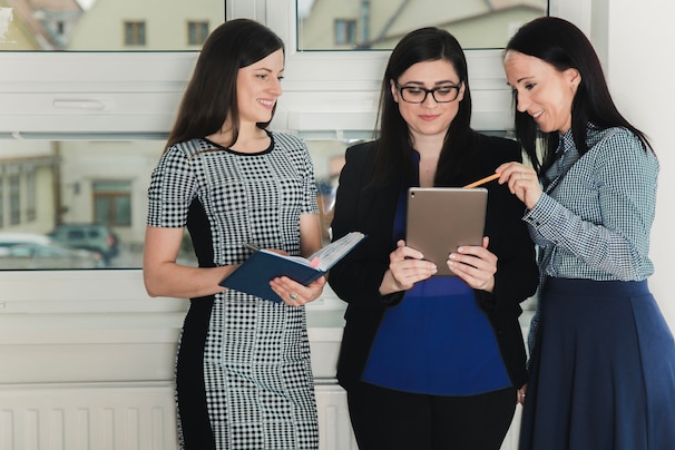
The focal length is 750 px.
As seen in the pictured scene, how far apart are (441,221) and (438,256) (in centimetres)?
8

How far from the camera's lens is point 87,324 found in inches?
85.3

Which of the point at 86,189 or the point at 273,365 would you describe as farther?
the point at 86,189

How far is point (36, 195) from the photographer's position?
2306 millimetres

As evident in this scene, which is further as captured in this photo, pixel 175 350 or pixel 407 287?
pixel 175 350

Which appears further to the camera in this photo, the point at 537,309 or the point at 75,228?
the point at 75,228

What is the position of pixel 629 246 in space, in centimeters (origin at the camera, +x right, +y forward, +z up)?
(57, 146, -4)

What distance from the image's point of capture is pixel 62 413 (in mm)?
2086

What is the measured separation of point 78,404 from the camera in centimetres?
208

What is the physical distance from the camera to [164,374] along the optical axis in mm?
2168

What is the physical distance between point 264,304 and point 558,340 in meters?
0.63

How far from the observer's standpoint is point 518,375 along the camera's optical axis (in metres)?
1.60

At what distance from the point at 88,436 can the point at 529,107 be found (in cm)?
147

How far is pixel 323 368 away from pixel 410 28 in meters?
1.03

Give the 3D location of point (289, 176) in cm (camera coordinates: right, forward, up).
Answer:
(-11, 168, 11)

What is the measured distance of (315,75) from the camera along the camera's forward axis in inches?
87.0

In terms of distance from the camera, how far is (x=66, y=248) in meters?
2.31

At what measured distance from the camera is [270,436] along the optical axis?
1.61 m

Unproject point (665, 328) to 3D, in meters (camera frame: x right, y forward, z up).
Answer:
(0.67, 1.54, -0.21)

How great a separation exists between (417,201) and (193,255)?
42.4 inches

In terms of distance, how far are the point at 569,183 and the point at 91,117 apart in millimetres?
1387
